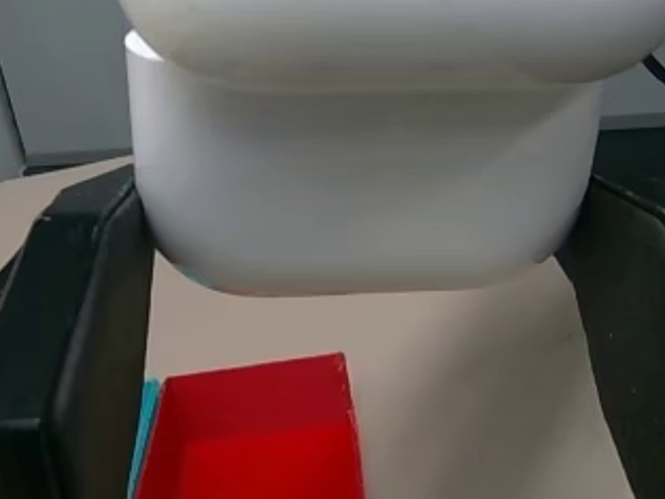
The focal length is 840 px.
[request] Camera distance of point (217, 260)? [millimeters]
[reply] 89 millimetres
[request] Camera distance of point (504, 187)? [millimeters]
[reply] 87 millimetres
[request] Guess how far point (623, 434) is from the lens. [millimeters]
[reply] 83 millimetres
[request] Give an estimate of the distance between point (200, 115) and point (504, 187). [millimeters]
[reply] 32 millimetres
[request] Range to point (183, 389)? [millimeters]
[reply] 324 millimetres
